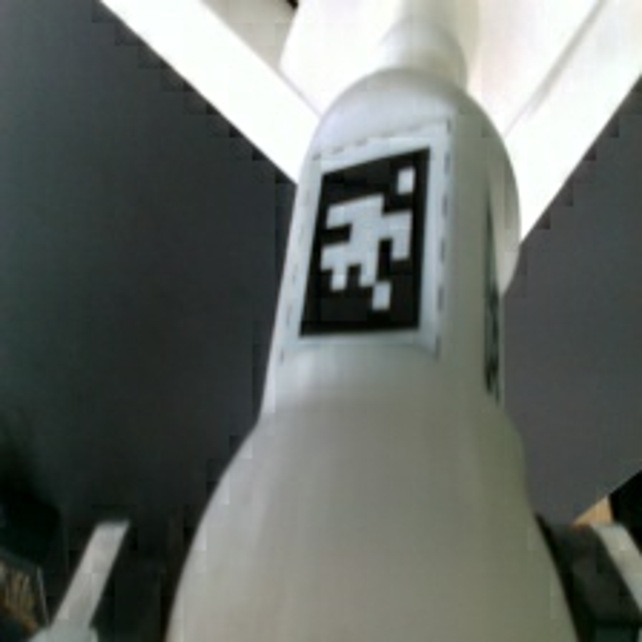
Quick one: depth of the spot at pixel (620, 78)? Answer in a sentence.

I'd say 14.7 centimetres.

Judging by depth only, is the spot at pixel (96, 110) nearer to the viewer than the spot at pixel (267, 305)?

yes

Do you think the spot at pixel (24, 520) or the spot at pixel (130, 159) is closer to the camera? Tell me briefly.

Closer: the spot at pixel (130, 159)

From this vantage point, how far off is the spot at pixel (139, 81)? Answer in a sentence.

Its depth is about 20.7 centimetres.

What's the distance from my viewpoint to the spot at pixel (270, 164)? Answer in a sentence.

The depth is 21.7 centimetres.

